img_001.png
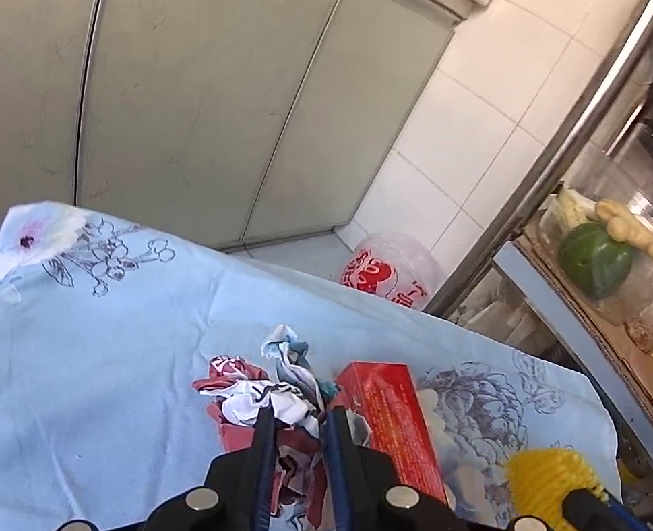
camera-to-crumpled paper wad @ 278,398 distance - 11.8 cm.
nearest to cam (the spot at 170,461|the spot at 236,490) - The spot at 236,490.
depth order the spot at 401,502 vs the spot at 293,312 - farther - The spot at 293,312.
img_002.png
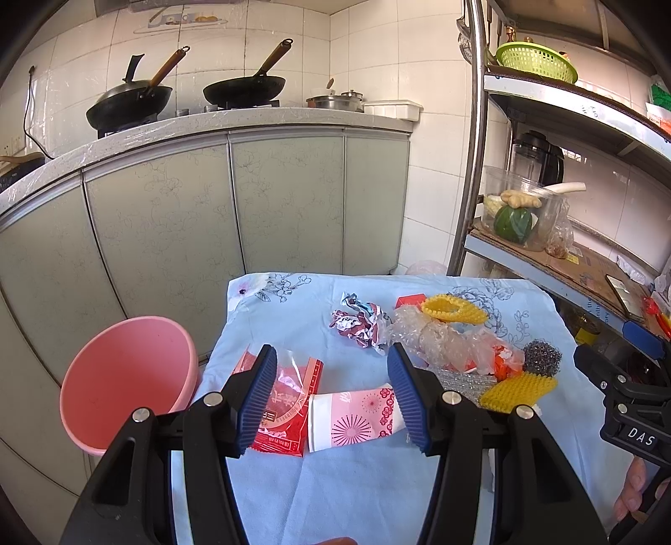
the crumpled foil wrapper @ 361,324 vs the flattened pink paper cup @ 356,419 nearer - The flattened pink paper cup.
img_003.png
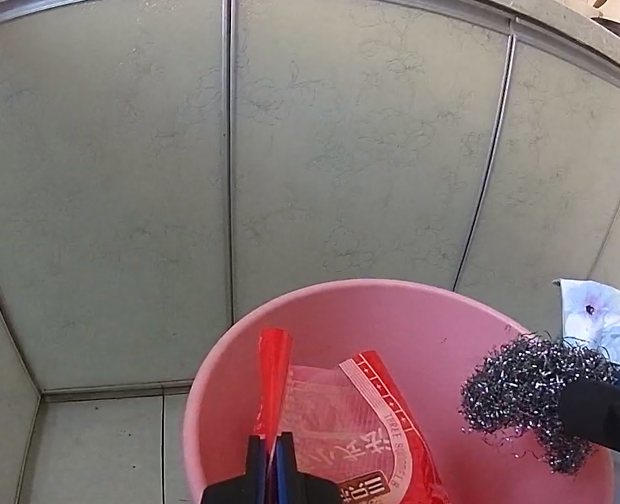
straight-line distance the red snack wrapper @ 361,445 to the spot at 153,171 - 46.8 cm.
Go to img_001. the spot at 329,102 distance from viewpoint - 81.8 cm.
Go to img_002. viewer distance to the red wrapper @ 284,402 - 20.2 cm.
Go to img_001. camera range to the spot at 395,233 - 106.9 cm.
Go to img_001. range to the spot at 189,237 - 84.9 cm.
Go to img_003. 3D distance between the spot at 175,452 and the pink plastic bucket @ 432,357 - 52.5 cm.
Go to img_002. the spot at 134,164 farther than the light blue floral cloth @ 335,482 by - 25.5 cm.
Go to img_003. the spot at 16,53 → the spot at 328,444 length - 54.2 cm.
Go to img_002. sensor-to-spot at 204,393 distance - 22.3 cm.
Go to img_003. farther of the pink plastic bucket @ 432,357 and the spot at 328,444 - The pink plastic bucket @ 432,357.
